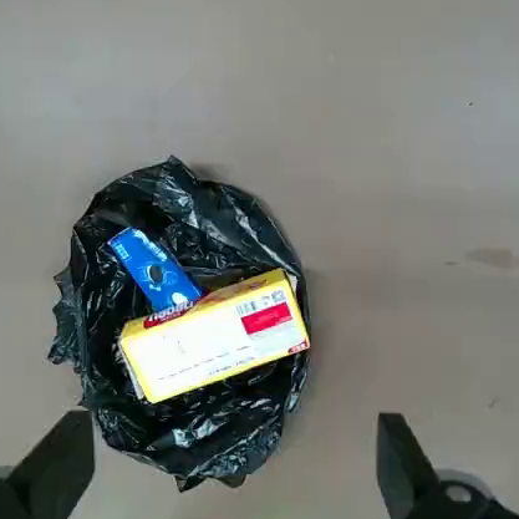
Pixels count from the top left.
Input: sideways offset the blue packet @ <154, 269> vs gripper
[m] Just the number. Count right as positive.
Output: -0.123
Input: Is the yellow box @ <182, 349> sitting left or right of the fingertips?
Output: left
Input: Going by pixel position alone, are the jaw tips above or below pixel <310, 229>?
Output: below
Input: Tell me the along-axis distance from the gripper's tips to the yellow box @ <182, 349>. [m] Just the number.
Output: 0.380
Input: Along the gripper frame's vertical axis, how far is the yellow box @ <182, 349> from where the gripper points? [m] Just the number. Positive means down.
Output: 0.095
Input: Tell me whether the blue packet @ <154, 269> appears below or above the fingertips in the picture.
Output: above
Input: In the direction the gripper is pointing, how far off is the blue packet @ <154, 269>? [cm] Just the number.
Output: 39.8
